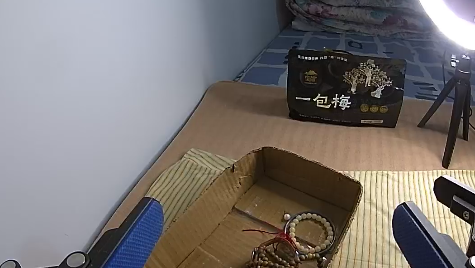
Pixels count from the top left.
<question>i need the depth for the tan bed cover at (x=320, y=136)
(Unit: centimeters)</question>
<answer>Roughly 53.8 cm.</answer>
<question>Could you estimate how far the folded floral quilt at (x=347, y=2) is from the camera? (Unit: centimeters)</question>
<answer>Estimated at 108.2 cm.</answer>
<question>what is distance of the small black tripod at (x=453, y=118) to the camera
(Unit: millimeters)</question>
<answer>Approximately 428 mm.</answer>
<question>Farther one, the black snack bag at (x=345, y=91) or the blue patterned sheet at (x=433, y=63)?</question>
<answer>It's the blue patterned sheet.</answer>
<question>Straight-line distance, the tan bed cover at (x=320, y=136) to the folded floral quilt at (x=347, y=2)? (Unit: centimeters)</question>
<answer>About 79.5 cm apart.</answer>
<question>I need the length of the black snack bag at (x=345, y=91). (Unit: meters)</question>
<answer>0.235 m.</answer>
